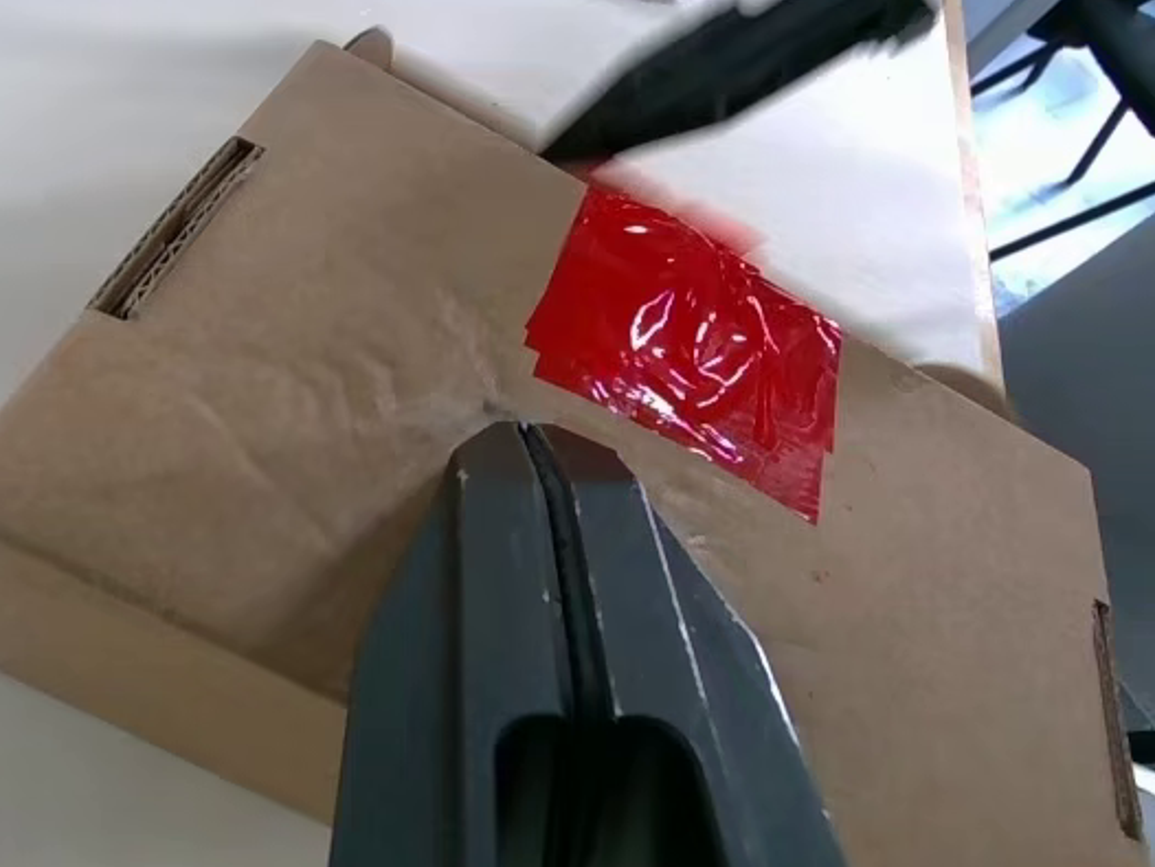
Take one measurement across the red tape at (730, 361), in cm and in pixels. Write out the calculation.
True size: about 4.7 cm
Opposite edges: (555, 270), (834, 416)
Size in the image = sqrt((834 - 555)^2 + (416 - 270)^2) = 315 px
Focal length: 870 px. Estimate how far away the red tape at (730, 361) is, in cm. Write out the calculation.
Distance = focal length * true size / size in the image = 870 * 4.7 / 315 = 13.0 cm
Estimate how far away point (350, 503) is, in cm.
9.6
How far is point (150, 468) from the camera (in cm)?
9.1
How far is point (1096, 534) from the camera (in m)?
0.134
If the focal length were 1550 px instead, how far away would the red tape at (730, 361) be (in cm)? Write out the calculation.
Distance = focal length * true size / size in the image = 1550 * 4.7 / 315 = 23.1 cm
